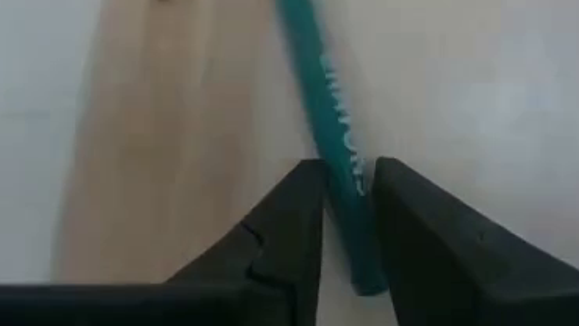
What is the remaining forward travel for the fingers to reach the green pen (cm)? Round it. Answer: 1
